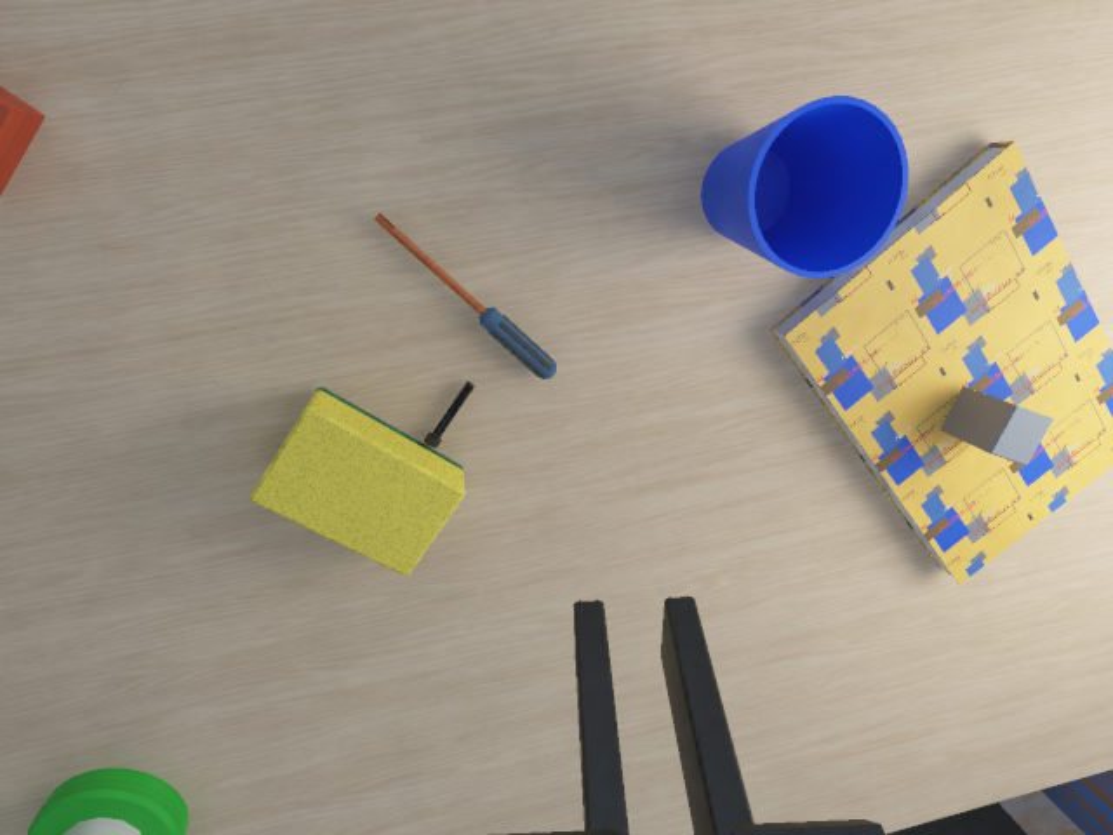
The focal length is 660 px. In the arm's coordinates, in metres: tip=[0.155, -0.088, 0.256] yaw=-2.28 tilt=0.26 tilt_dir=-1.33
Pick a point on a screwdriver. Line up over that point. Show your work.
Screwdriver: at (487, 315)
Where the gripper would land: (490, 308)
Gap right in the image ~ -0.002 m
Gap up in the image ~ -0.003 m
Image right, in the arm's axes = (cos(yaw), sin(yaw)) = (cos(-2.28), sin(-2.28)) = (-0.651, -0.759)
Image up, in the arm's axes = (-sin(yaw), cos(yaw)) = (0.759, -0.651)
Move = gap right * image right + gap up * image up = -0.002 * (-0.651, -0.759) + (-0.003) * (0.759, -0.651) = (-0.001, 0.003) m
Target = tip + move = (0.155, -0.088) + (-0.001, 0.003) = (0.154, -0.085) m
Length of the move = sqrt((-0.001)**2 + 0.003**2) = 0.003 m
Lined up to begin with (within 0.02 m)? 0.003 < 0.02, so yes
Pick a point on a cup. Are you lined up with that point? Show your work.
Cup: at (811, 187)
Where the gripper would land: (490, 308)
Gap right in the image ~ 0.180 m
Gap up in the image ~ 0.058 m
Image right, in the arm's axes = (cos(yaw), sin(yaw)) = (cos(-2.28), sin(-2.28)) = (-0.651, -0.759)
Image up, in the arm's axes = (-sin(yaw), cos(yaw)) = (0.759, -0.651)
Move = gap right * image right + gap up * image up = 0.180 * (-0.651, -0.759) + 0.058 * (0.759, -0.651) = (-0.073, -0.174) m
Target = tip + move = (0.155, -0.088) + (-0.073, -0.174) = (0.082, -0.262) m
Length of the move = sqrt((-0.073)**2 + (-0.174)**2) = 0.189 m
Lined up (within 0.02 m)? 0.189 >= 0.02, so no
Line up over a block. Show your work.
Block: at (995, 425)
Where the gripper would land: (490, 308)
Gap right in the image ~ 0.294 m
Gap up in the image ~ -0.082 m
Image right, in the arm's axes = (cos(yaw), sin(yaw)) = (cos(-2.28), sin(-2.28)) = (-0.651, -0.759)
Image up, in the arm's axes = (-sin(yaw), cos(yaw)) = (0.759, -0.651)
Move = gap right * image right + gap up * image up = 0.294 * (-0.651, -0.759) + (-0.082) * (0.759, -0.651) = (-0.254, -0.170) m
Target = tip + move = (0.155, -0.088) + (-0.254, -0.170) = (-0.099, -0.258) m
Length of the move = sqrt((-0.254)**2 + (-0.170)**2) = 0.306 m
Lined up to begin with (within 0.02 m)? 0.306 >= 0.02, so no
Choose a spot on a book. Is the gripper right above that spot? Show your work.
Book: at (948, 331)
Where the gripper would land: (490, 308)
Gap right in the image ~ 0.283 m
Gap up in the image ~ -0.031 m
Image right, in the arm's axes = (cos(yaw), sin(yaw)) = (cos(-2.28), sin(-2.28)) = (-0.651, -0.759)
Image up, in the arm's axes = (-sin(yaw), cos(yaw)) = (0.759, -0.651)
Move = gap right * image right + gap up * image up = 0.283 * (-0.651, -0.759) + (-0.031) * (0.759, -0.651) = (-0.208, -0.195) m
Target = tip + move = (0.155, -0.088) + (-0.208, -0.195) = (-0.053, -0.283) m
Length of the move = sqrt((-0.208)**2 + (-0.195)**2) = 0.285 m
Lined up (within 0.02 m)? 0.285 >= 0.02, so no
